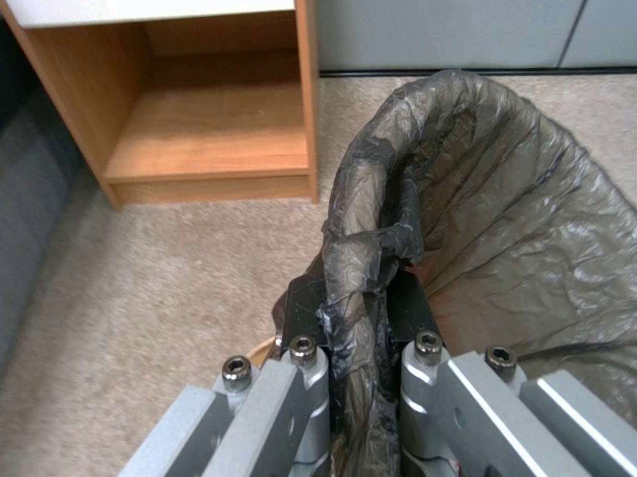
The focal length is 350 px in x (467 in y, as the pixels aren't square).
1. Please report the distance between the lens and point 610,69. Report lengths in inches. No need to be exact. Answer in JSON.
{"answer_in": 32}
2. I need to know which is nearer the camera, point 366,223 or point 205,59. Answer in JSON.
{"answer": "point 366,223"}
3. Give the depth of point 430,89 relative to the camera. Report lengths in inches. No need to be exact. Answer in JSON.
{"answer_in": 6}
